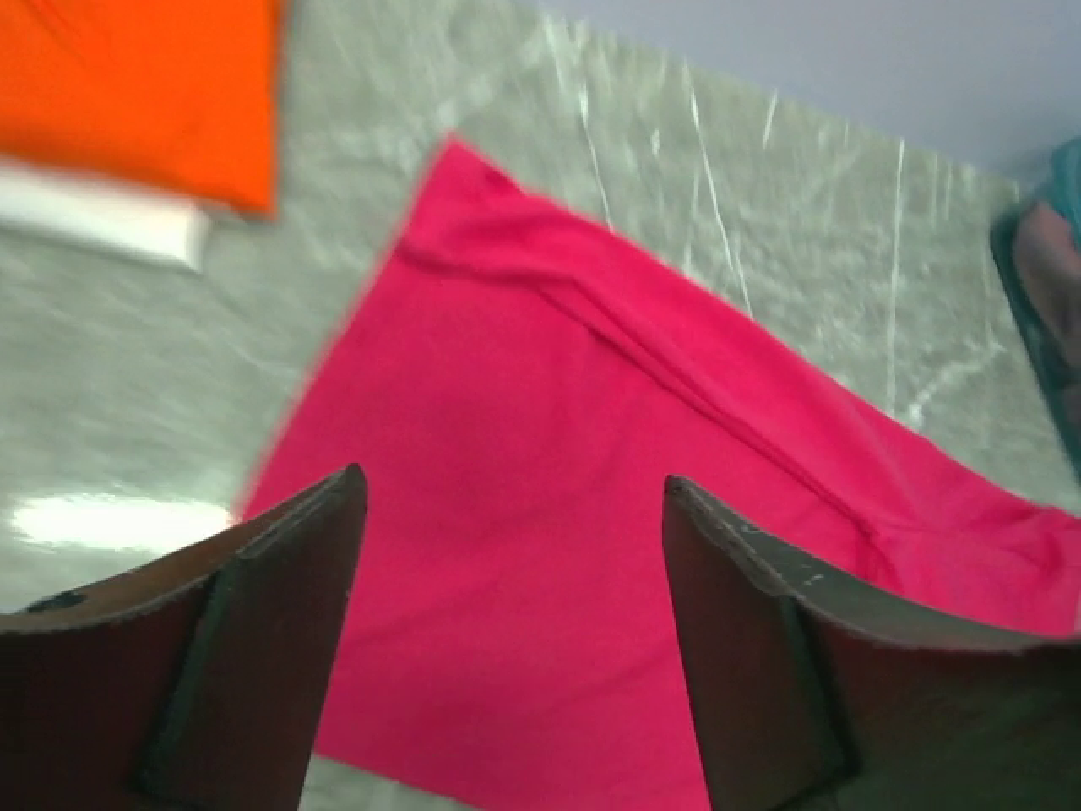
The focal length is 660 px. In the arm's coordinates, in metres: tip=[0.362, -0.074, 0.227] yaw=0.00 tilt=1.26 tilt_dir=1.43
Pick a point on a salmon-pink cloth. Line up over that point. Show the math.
Salmon-pink cloth: at (519, 381)
Where the gripper would land: (364, 573)
Error right in the image ≈ 0.076 m
Error up in the image ≈ 0.114 m
Image right, in the arm's axes = (cos(yaw), sin(yaw)) = (cos(0.00), sin(0.00)) = (1.000, 0.000)
Image up, in the arm's axes = (-sin(yaw), cos(yaw)) = (0.000, 1.000)
Move = error right × image right + error up × image up = 0.076 × (1.000, 0.000) + 0.114 × (0.000, 1.000) = (0.076, 0.114) m
New position = tip + move = (0.362, -0.074) + (0.076, 0.114) = (0.438, 0.040) m
Length of the move = √(0.076² + 0.114²) = 0.137 m
Lined up before the move (within 0.02 m)? 0.137 ≥ 0.02, so no
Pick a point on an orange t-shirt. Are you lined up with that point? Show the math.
Orange t-shirt: at (147, 92)
Where the gripper would land: (364, 573)
Error right in the image ≈ -0.131 m
Error up in the image ≈ 0.207 m
Image right, in the arm's axes = (cos(yaw), sin(yaw)) = (cos(0.00), sin(0.00)) = (1.000, 0.000)
Image up, in the arm's axes = (-sin(yaw), cos(yaw)) = (0.000, 1.000)
Move = error right × image right + error up × image up = -0.131 × (1.000, 0.000) + 0.207 × (0.000, 1.000) = (-0.131, 0.207) m
New position = tip + move = (0.362, -0.074) + (-0.131, 0.207) = (0.231, 0.133) m
Length of the move = √((-0.131)² + 0.207²) = 0.245 m
Lined up (within 0.02 m)? 0.245 ≥ 0.02, so no
